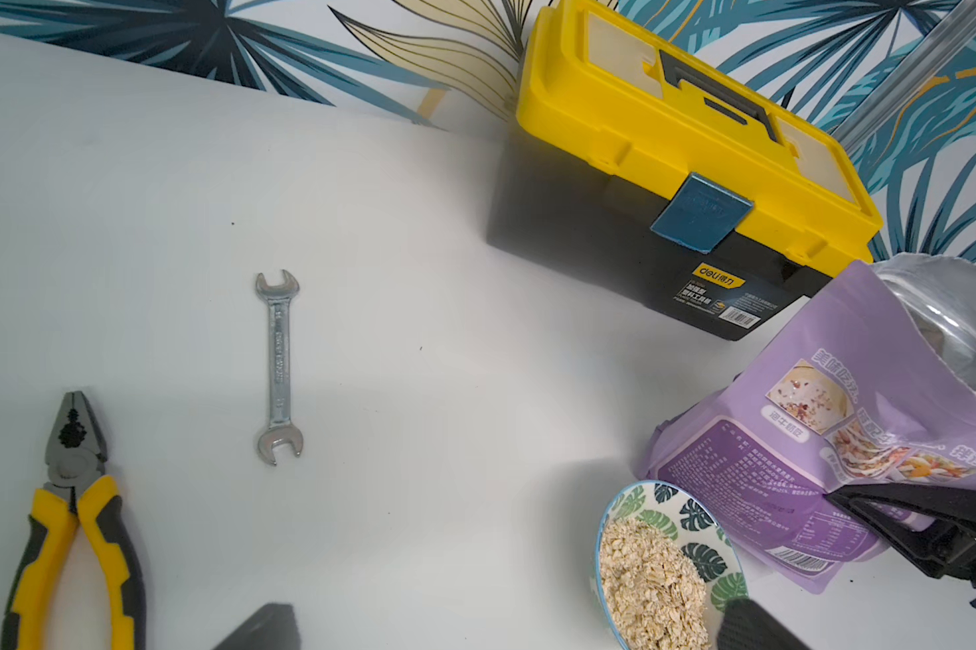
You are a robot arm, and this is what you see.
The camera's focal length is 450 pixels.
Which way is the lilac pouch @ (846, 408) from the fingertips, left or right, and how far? About 20.1 cm right, I think.
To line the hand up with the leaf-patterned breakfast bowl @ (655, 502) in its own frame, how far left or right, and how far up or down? You'd move 11.1 cm right and 14.7 cm down.
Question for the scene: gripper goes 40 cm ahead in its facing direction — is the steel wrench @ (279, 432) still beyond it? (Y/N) N
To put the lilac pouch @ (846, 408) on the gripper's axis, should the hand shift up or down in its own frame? To aim directly at the lilac pouch @ (846, 408), the end effector must shift, in its own frame, down.
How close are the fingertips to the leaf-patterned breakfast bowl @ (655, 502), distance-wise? The gap is 26.5 cm.
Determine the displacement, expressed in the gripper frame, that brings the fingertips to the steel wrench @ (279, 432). It's 15.2 cm left, 8.3 cm down and 18.4 cm forward.
